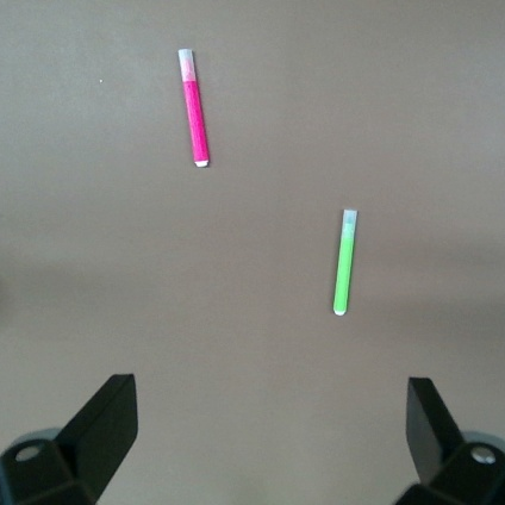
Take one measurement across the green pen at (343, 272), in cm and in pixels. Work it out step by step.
Real size ~ 13.4 cm
Opposite edges: (339, 315), (350, 209)
Apparent size = sqrt((350 - 339)**2 + (315 - 209)**2) = 107 px
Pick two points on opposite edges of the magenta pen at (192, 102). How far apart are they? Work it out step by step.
Real size ~ 13.4 cm
Opposite edges: (185, 49), (202, 166)
Apparent size = sqrt((202 - 185)**2 + (166 - 49)**2) = 118 px
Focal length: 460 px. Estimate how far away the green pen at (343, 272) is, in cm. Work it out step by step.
Distance from the camera = focal length * real size / apparent size = 460 * 13.4 / 107 = 57.6 cm
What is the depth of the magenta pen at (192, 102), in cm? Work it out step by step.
Distance from the camera = focal length * real size / apparent size = 460 * 13.4 / 118 = 52.2 cm
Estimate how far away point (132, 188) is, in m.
0.558
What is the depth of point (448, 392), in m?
0.603
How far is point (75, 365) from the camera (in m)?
0.597
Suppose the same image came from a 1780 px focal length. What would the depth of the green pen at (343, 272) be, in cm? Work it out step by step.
Distance from the camera = focal length * real size / apparent size = 1780 * 13.4 / 107 = 222.9 cm
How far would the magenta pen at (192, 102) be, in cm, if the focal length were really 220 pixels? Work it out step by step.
Distance from the camera = focal length * real size / apparent size = 220 * 13.4 / 118 = 25.0 cm
